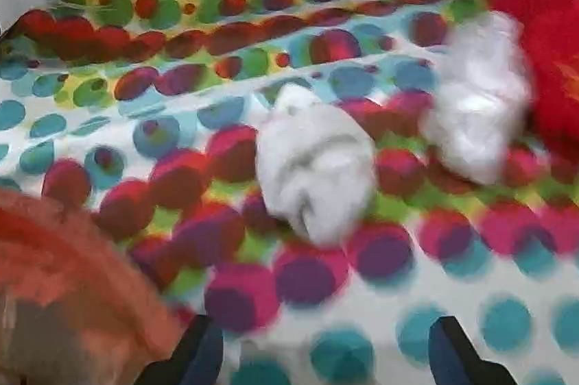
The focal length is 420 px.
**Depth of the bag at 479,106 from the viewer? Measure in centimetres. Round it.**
17

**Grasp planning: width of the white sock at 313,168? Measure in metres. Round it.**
0.05

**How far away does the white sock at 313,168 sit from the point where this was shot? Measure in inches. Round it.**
6

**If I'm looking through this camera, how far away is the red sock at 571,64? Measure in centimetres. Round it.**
17

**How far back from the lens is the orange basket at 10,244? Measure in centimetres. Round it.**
18

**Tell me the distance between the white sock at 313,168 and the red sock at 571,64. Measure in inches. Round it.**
5

